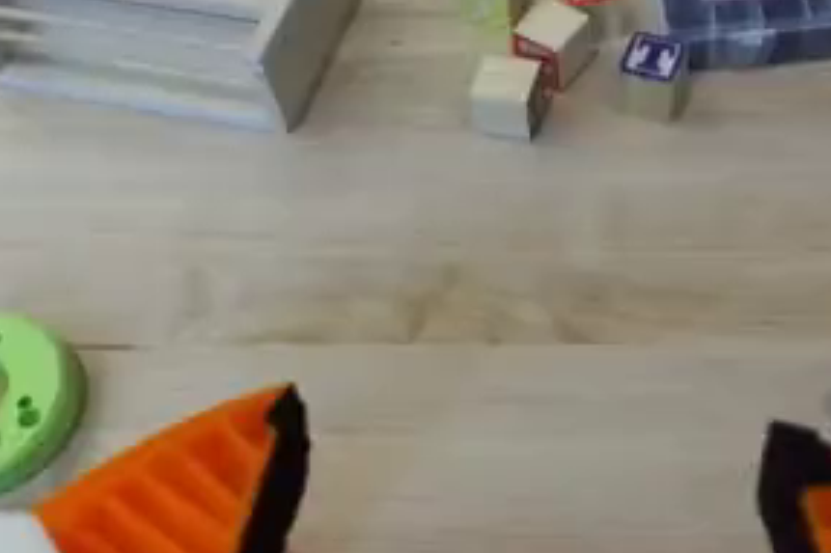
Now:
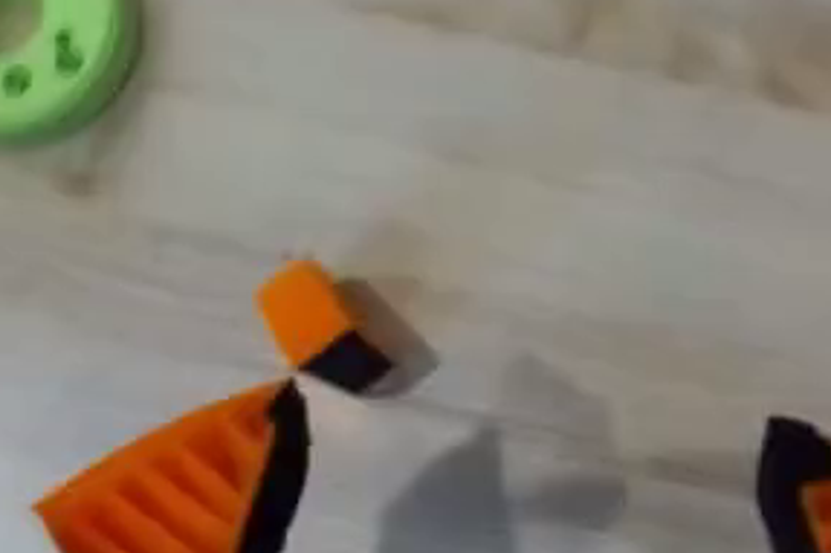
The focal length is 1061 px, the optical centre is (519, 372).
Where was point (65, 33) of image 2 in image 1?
[25, 398]
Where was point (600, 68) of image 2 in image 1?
[435, 345]
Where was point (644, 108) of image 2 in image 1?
[472, 366]
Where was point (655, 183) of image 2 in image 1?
[491, 417]
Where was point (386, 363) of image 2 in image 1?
out of view
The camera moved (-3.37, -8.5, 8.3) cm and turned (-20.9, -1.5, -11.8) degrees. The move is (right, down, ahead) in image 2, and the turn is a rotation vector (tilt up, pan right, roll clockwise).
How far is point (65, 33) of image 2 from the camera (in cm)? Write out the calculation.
Same point in image 1: (25, 398)
Lens distortion: small
Without the rotation = (25, 398) rotated by (20.9, 1.5, 11.8) degrees = (68, -108)
Shift in y = -108 - 33 = -141 px
Pixels from centre = -108 - 372 = -480 px
Depth = (focal length * move down - pixels from centre * move ahead) / shift = (1061 * (-8.5) - (-480) * 8.3) / (-141) = (-9018.5 - (-3984)) / (-141) = -5034.5 / (-141) = 35.7 cm
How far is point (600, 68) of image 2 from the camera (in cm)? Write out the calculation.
Same point in image 1: (435, 345)
Lens distortion: small
Without the rotation = (435, 345) rotated by (20.9, 1.5, 11.8) degrees = (507, -77)
Shift in y = -77 - 68 = -145 px
Pixels from centre = -77 - 372 = -449 px
Depth = (focal length * move down - pixels from centre * move ahead) / shift = (1061 * (-8.5) - (-449) * 8.3) / (-145) = (-9018.5 - (-3726.7)) / (-145) = -5291.8 / (-145) = 36.5 cm
